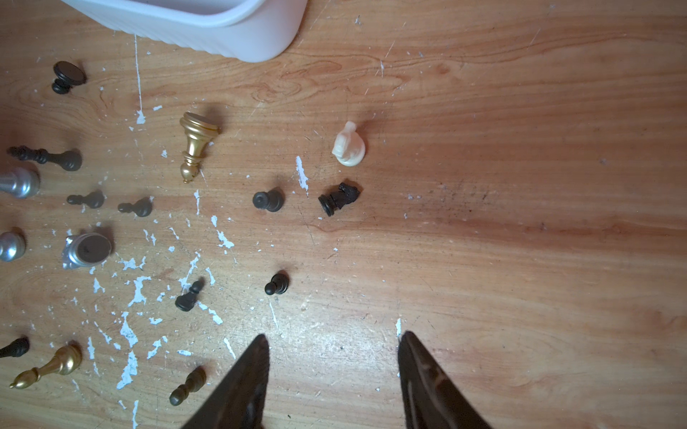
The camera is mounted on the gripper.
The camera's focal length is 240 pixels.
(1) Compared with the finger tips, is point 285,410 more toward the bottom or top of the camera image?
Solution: Bottom.
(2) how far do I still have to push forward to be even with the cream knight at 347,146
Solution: 11 cm.
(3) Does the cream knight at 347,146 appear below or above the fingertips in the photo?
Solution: Above.
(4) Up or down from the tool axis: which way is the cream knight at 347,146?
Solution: Up.
